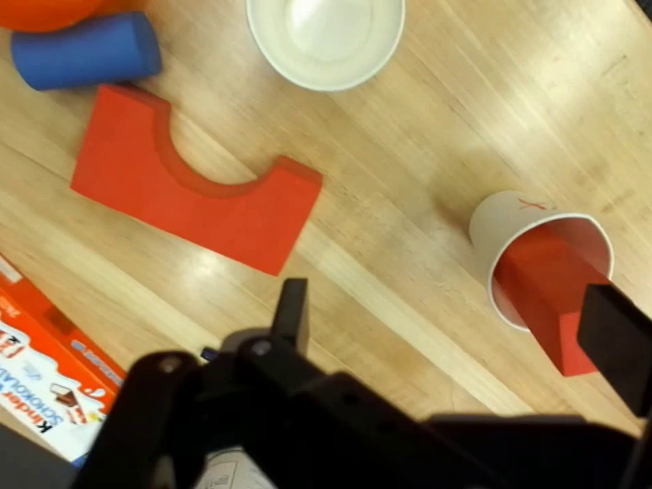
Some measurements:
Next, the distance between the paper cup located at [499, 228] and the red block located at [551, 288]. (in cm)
About 7.4cm
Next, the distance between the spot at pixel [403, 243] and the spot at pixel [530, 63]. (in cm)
About 15.7cm
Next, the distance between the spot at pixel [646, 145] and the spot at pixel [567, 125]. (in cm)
About 6.3cm
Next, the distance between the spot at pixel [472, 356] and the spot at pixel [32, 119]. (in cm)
About 38.5cm
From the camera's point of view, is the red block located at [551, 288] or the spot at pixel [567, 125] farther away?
The spot at pixel [567, 125]
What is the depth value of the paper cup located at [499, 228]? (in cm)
About 31.7cm
